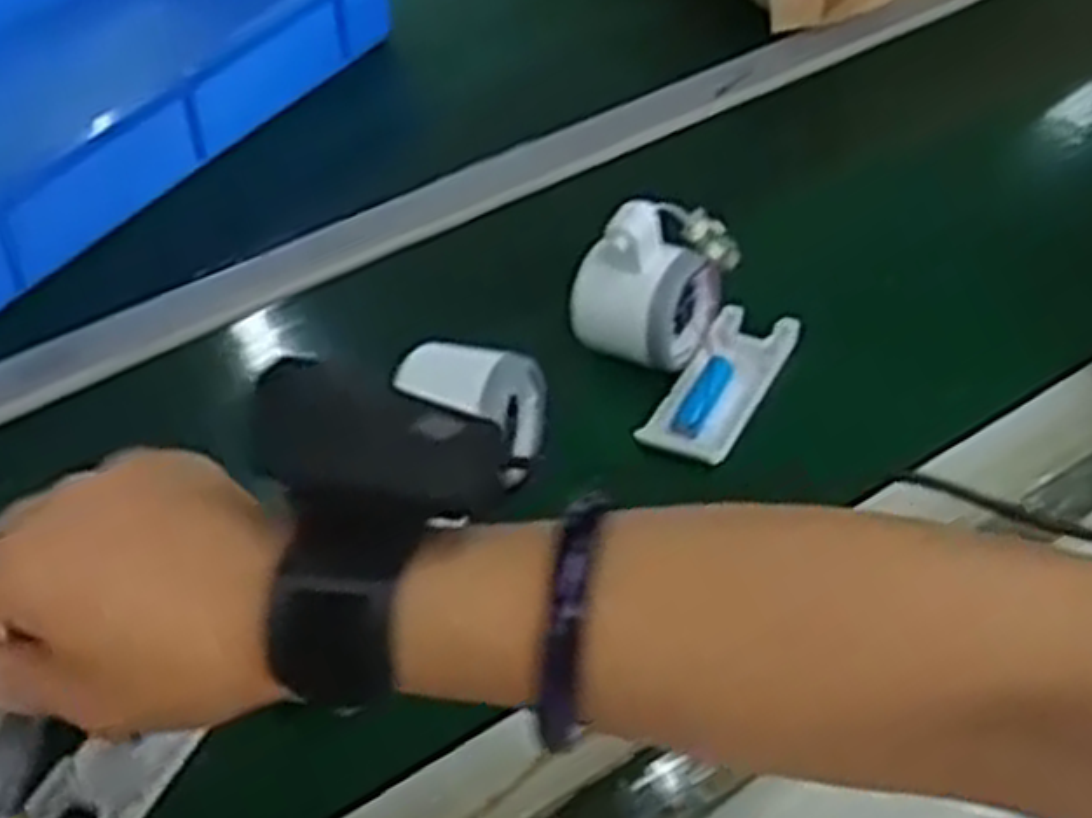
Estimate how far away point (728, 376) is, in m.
0.614
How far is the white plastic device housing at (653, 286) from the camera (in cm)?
62.1
